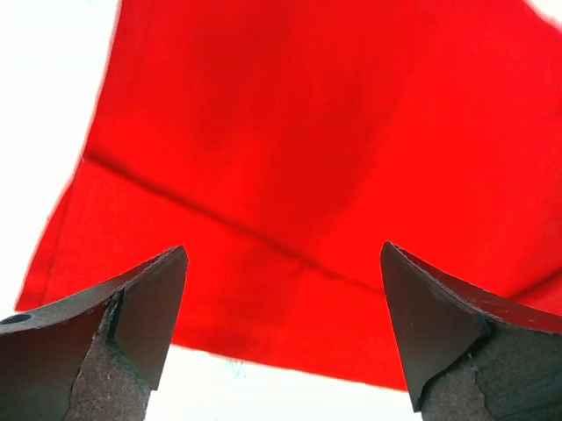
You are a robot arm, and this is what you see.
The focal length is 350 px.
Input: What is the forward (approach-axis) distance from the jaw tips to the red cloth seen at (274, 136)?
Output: About 0.120 m.
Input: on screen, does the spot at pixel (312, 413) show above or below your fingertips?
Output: Below.
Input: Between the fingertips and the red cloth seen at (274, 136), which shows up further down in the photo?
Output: The fingertips.
